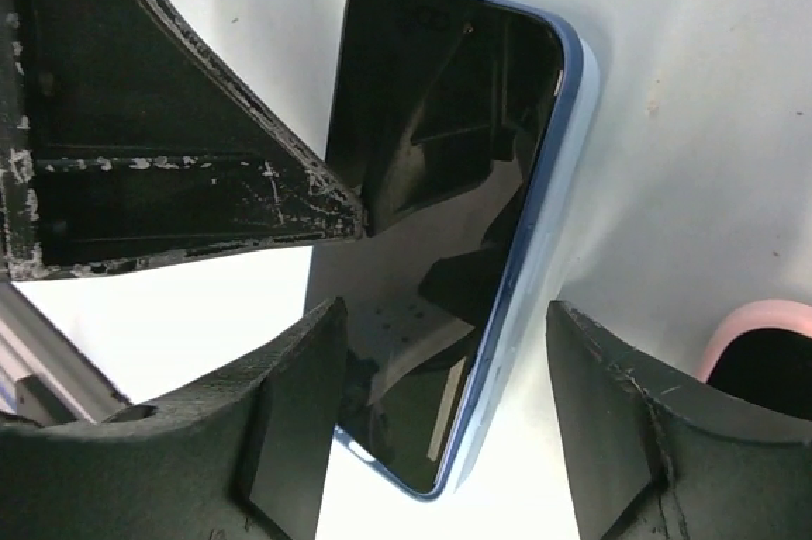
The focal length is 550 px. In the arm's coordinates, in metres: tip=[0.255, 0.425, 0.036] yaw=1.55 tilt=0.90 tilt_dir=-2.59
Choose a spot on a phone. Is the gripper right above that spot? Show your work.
Phone: at (465, 101)
Spot straight below the gripper: (461, 306)
Gap right in the image ~ 0.005 m
Gap up in the image ~ 0.056 m
Image right, in the arm's axes = (cos(yaw), sin(yaw)) = (cos(1.55), sin(1.55)) = (0.021, 1.000)
Image up, in the arm's axes = (-sin(yaw), cos(yaw)) = (-1.000, 0.021)
Move = gap right * image right + gap up * image up = 0.005 * (0.021, 1.000) + 0.056 * (-1.000, 0.021) = (-0.056, 0.006) m
Goal = tip + move = (0.255, 0.425) + (-0.056, 0.006) = (0.199, 0.431) m
Distance to move = sqrt((-0.056)**2 + 0.006**2) = 0.056 m
Lined up (within 0.02 m)? 0.056 >= 0.02, so no
